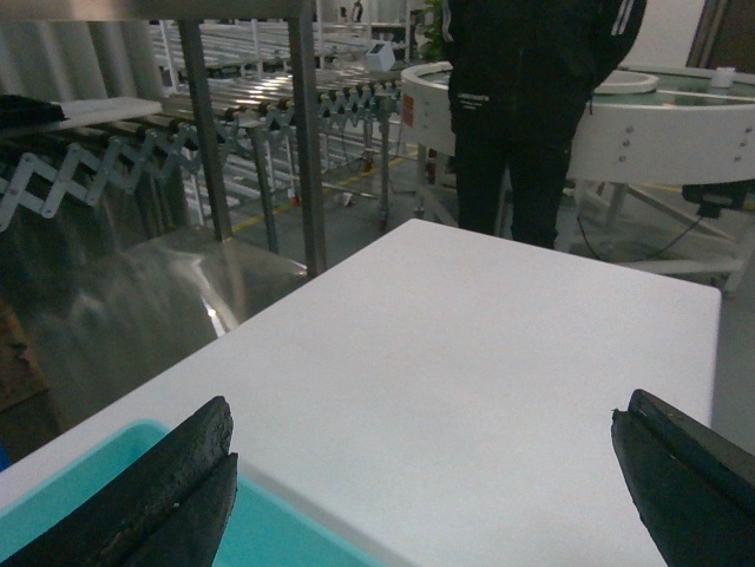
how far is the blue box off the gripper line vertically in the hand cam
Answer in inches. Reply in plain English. A correction of 6.7 inches down.
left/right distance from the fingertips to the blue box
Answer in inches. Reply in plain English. It comes to 1.9 inches to the left.
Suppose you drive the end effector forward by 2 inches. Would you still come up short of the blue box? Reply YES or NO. YES
